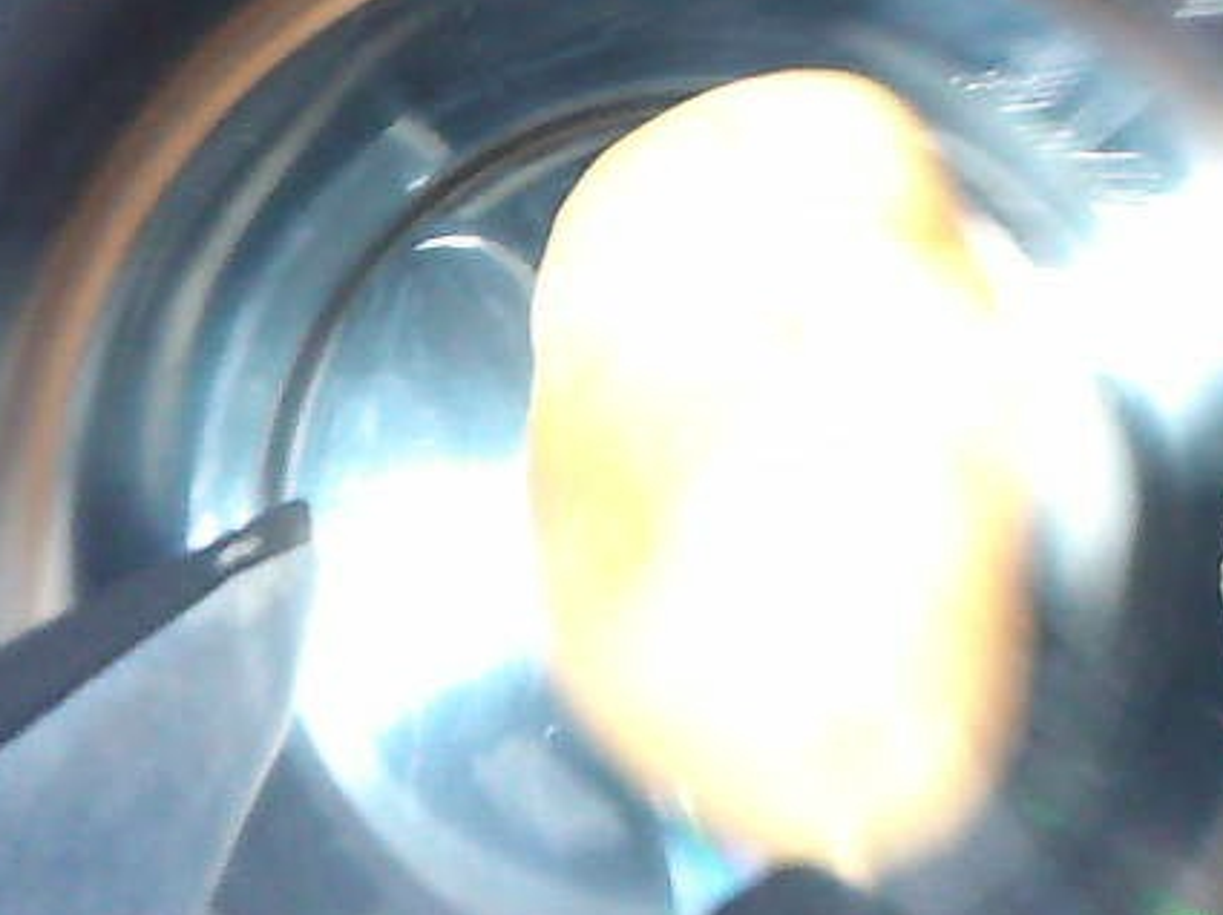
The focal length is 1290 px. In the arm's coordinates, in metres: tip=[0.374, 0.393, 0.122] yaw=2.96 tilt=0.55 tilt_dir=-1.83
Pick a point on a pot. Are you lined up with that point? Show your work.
Pot: pixel (153, 174)
Spot straight below the gripper: (777, 534)
Error right in the image ~ -0.084 m
Error up in the image ~ 0.047 m
Image right, in the arm's axes = (cos(yaw), sin(yaw)) = (cos(2.96), sin(2.96)) = (-0.984, 0.181)
Image up, in the arm's axes = (-sin(yaw), cos(yaw)) = (-0.181, -0.984)
Move = error right * image right + error up * image up = -0.084 * (-0.984, 0.181) + 0.047 * (-0.181, -0.984) = (0.074, -0.061) m
New position = tip + move = (0.374, 0.393) + (0.074, -0.061) = (0.448, 0.332) m
Length of the move = sqrt(0.074**2 + (-0.061)**2) = 0.096 m
Lined up (within 0.02 m)? 0.096 >= 0.02, so no
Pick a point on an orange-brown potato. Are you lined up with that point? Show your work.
Orange-brown potato: pixel (775, 461)
Spot straight below the gripper: (777, 534)
Error right in the image ~ 0.000 m
Error up in the image ~ 0.007 m
Image right, in the arm's axes = (cos(yaw), sin(yaw)) = (cos(2.96), sin(2.96)) = (-0.984, 0.181)
Image up, in the arm's axes = (-sin(yaw), cos(yaw)) = (-0.181, -0.984)
Move = error right * image right + error up * image up = 0.000 * (-0.984, 0.181) + 0.007 * (-0.181, -0.984) = (-0.001, -0.007) m
New position = tip + move = (0.374, 0.393) + (-0.001, -0.007) = (0.373, 0.386) m
Length of the move = sqrt((-0.001)**2 + (-0.007)**2) = 0.007 m
Lined up (within 0.02 m)? 0.007 < 0.02, so yes
